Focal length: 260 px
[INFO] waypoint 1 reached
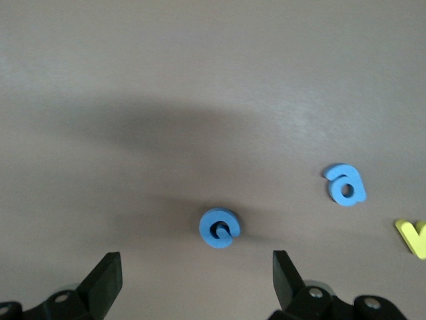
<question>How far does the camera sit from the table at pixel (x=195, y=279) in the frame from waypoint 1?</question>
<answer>The table at pixel (x=195, y=279) in the frame from waypoint 1 sits about 22.2 cm away.</answer>
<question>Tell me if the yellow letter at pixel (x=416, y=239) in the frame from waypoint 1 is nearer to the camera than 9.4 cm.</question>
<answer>no</answer>
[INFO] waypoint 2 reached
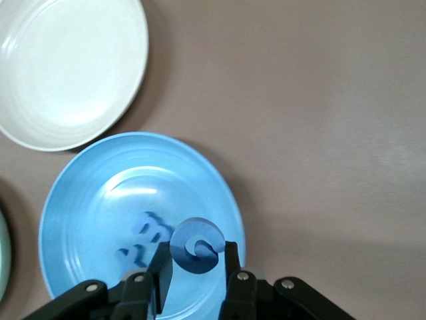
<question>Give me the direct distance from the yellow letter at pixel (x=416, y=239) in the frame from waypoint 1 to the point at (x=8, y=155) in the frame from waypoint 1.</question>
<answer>~33.6 cm</answer>
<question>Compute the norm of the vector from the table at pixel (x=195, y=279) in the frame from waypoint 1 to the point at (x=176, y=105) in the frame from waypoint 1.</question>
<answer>roughly 14.8 cm</answer>
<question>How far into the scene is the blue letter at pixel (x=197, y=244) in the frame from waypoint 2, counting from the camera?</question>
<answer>Estimated at 14.3 cm.</answer>
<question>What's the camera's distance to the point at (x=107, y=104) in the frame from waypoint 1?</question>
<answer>Its depth is about 20.4 cm.</answer>
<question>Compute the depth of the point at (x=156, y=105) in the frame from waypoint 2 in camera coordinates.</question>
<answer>It's about 25.9 cm away.</answer>
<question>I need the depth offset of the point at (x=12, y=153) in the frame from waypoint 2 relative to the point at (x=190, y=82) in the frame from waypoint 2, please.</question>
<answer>4.3 cm, approximately.</answer>
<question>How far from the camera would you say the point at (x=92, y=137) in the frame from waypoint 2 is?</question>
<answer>25.3 cm or so.</answer>
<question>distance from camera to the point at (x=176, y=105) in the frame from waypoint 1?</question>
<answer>It's about 20.1 cm away.</answer>
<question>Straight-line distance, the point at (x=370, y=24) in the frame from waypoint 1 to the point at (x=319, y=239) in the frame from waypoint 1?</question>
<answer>Straight line: 16.6 cm.</answer>
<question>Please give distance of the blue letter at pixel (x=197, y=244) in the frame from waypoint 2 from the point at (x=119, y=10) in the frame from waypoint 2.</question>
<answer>They're about 26.2 cm apart.</answer>
